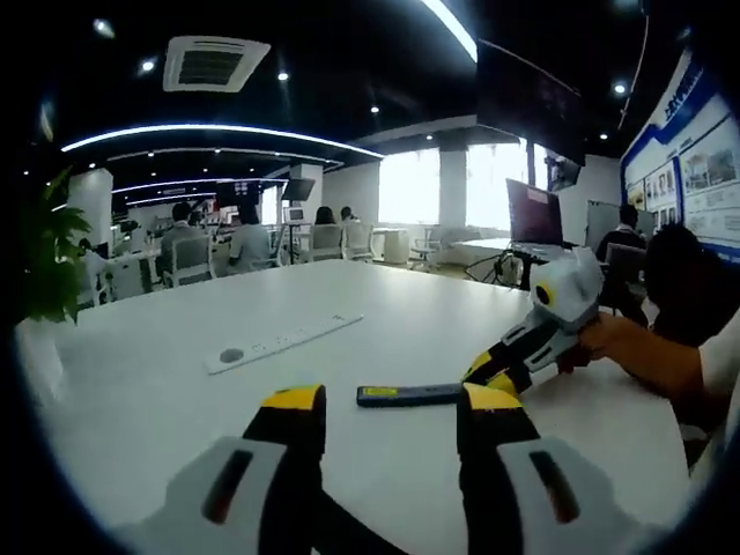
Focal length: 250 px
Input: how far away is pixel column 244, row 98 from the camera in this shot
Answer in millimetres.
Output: 2274 millimetres
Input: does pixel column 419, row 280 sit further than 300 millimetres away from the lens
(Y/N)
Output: Y
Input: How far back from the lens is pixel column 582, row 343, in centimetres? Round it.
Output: 20 centimetres
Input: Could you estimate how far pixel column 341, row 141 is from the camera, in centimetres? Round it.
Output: 451 centimetres
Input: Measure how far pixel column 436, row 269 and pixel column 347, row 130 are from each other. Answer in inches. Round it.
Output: 125 inches
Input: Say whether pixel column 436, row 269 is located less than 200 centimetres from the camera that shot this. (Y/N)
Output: N
